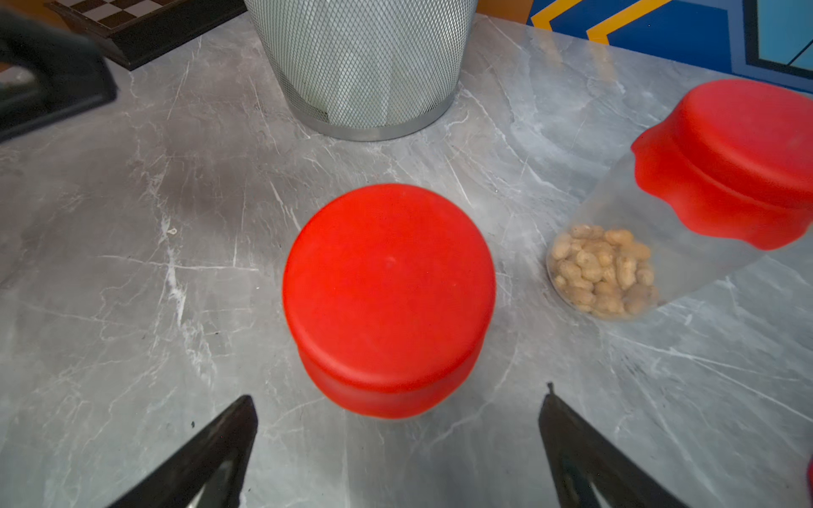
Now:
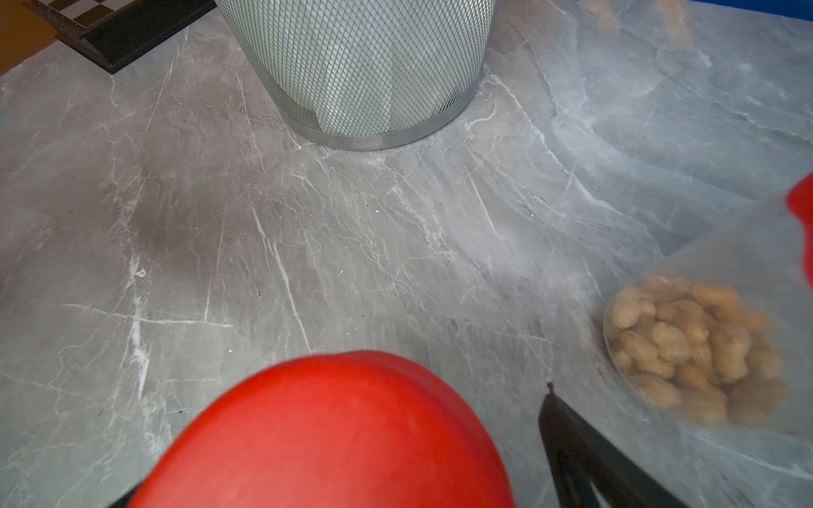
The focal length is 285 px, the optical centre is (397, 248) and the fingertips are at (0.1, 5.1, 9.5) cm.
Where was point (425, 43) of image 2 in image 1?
[417, 57]
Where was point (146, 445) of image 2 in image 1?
[188, 358]
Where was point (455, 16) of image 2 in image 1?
[439, 39]
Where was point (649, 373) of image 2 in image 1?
[576, 287]
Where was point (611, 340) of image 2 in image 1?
[552, 272]
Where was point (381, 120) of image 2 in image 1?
[380, 115]
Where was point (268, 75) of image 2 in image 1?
[283, 77]
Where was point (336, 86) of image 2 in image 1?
[348, 86]
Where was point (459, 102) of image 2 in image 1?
[439, 107]
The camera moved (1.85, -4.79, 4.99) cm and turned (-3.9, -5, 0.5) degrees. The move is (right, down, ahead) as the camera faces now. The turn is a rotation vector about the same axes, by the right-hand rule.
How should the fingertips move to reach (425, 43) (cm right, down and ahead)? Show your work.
Same point in image 1: (417, 57)
Lens distortion: small, but non-square pixels can throw off triangulation
Depth by eye ≈ 19.2 cm
Right of the camera ≈ 1.9 cm
Down from the camera ≈ -12.8 cm
From the fingertips = (right, down, depth) - fingertips = (1.9, -12.8, 19.2) - (0.1, 5.1, 9.5) = (1.8, -17.9, 9.7) cm
Would closing now pinch that exact spot? no
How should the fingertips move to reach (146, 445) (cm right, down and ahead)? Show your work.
Same point in image 1: (188, 358)
Lens distortion: small
Without the rotation = (188, 358) rotated by (3.9, 5, -0.5) degrees = (229, 332)
Disparity in y = 332 - 445 = -113 px
Pixels from centre = 332 - 248 = 84 px
Depth = (focal length * move down - pixels from centre * move ahead) / disparity = (285 * (-4.79) - 84 * 4.99) / (-113) = (-1365.15 - 419.16) / (-113) = -1784.31 / (-113) = 15.8 cm
Right of the camera ≈ -13.9 cm
Down from the camera ≈ 10.2 cm
From the fingertips = (right, down, depth) - fingertips = (-13.9, 10.2, 15.8) - (0.1, 5.1, 9.5) = (-14.0, 5.1, 6.3) cm
Would closing now pinch that exact spot? no
